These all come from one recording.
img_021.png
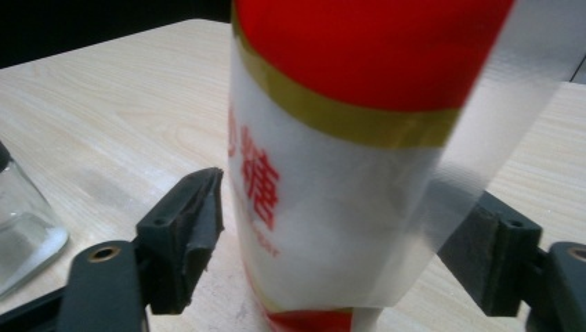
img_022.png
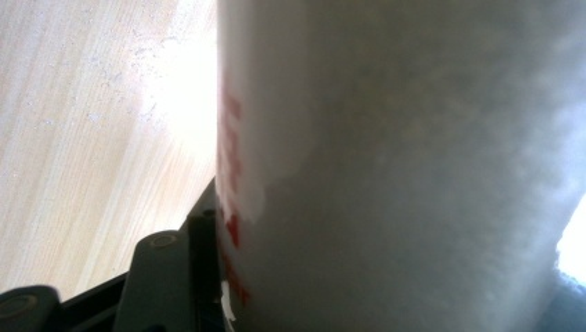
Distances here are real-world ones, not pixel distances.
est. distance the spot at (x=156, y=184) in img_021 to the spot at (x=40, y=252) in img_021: 81mm
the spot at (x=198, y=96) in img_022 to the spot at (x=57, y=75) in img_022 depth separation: 132mm
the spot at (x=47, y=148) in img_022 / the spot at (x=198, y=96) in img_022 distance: 142mm
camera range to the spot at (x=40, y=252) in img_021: 182mm
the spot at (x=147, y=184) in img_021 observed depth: 236mm
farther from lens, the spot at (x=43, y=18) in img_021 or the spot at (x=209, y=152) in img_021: The spot at (x=43, y=18) in img_021
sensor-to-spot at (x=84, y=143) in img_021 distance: 286mm
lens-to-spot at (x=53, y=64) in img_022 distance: 148mm
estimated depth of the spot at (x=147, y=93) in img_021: 365mm
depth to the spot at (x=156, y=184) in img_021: 235mm
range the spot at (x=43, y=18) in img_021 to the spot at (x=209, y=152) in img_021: 494mm
